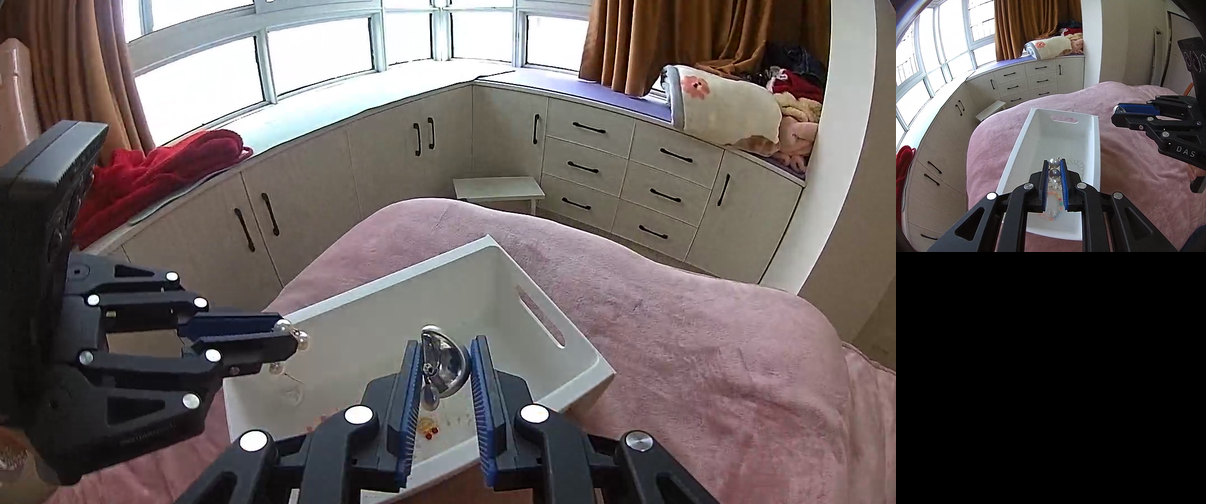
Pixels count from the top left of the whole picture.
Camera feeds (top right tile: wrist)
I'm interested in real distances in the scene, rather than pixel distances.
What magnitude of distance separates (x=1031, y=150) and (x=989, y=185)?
16.2cm

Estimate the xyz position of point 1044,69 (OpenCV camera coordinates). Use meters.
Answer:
(-0.081, -0.726, 1.215)

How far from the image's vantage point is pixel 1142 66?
118.3cm

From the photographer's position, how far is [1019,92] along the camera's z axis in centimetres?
133.2

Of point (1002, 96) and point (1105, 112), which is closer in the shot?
point (1105, 112)

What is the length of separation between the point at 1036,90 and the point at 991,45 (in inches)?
43.26

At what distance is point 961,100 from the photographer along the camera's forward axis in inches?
35.32

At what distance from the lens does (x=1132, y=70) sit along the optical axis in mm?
1216

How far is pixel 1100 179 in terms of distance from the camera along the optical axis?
0.279 m

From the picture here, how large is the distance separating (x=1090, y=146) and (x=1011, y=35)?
1.617 meters

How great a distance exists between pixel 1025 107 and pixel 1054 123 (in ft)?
0.597

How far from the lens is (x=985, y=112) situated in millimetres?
1179

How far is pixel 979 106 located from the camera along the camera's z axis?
126.0 cm

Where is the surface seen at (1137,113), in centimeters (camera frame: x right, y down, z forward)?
(9.2, -2.2, 10.3)

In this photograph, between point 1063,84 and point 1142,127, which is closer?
point 1142,127

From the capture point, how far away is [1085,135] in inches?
13.97

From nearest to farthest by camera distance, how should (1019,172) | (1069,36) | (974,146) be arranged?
(1019,172), (974,146), (1069,36)
